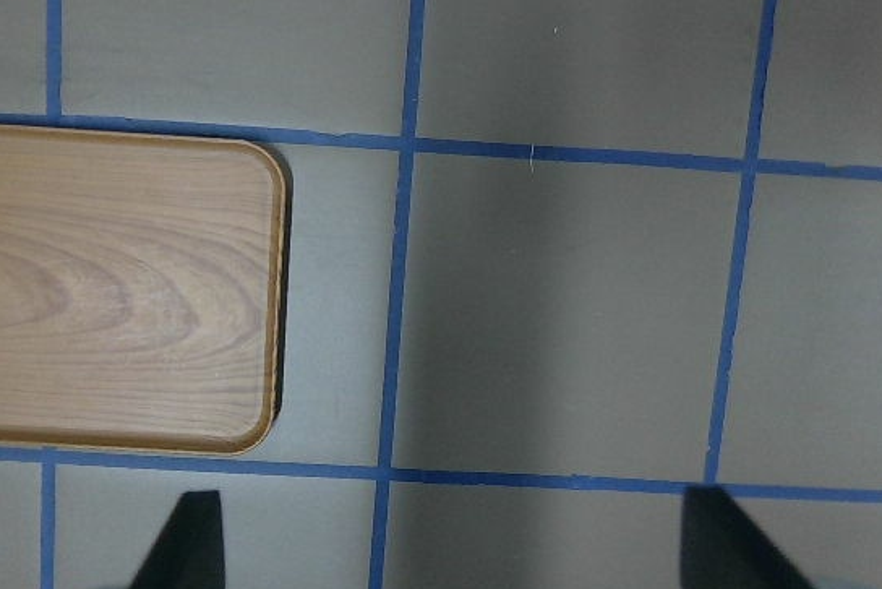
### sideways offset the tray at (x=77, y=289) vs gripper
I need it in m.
0.230 metres left to line up with the tray at (x=77, y=289).

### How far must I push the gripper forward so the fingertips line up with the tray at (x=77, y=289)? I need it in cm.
Still 36.3 centimetres.

